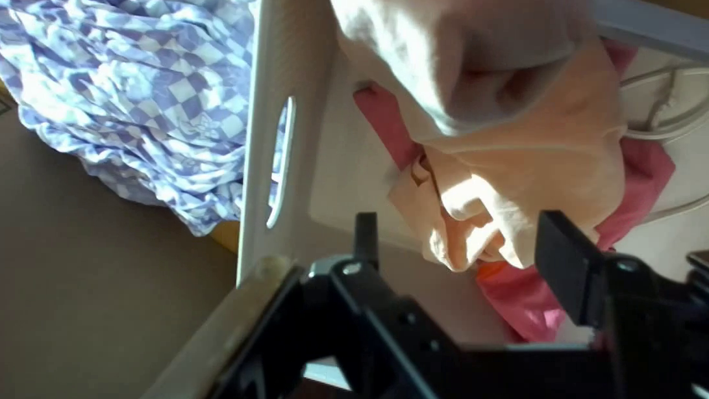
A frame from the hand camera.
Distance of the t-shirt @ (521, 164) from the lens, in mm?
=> 301
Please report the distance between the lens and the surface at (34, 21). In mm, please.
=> 383
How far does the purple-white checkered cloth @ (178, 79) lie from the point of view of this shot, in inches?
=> 15
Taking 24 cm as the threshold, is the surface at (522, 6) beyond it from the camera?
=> No.
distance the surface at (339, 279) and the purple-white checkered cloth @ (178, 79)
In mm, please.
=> 309
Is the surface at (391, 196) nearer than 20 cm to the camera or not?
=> No.
